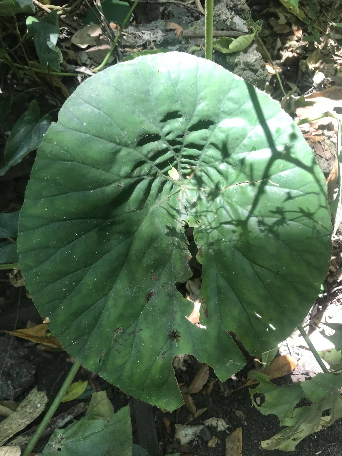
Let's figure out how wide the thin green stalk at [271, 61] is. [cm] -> 0.3 centimeters
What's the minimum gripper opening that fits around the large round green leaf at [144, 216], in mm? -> 245 millimeters
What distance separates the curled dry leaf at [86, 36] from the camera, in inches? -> 16.8 inches
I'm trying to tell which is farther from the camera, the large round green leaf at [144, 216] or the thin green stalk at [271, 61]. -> the thin green stalk
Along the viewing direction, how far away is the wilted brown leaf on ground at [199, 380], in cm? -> 42.6 centimeters
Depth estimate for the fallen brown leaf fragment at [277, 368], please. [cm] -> 42.8 centimeters
